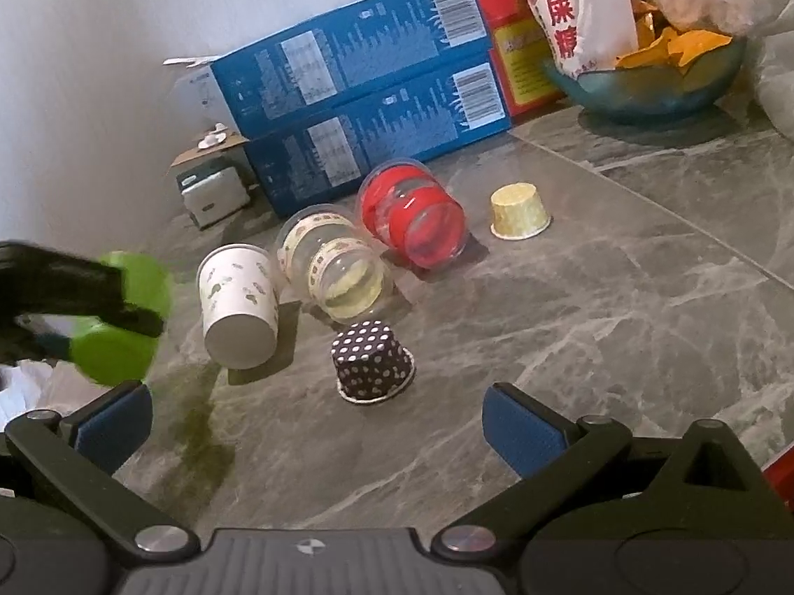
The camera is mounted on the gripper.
### Which half of the photo should I crop off to remove the green cup at (112, 356), right or left?
Left.

### Would the green cup at (112, 356) be in the half of this photo touching the neighbouring image if the neighbour went on the right?
No.

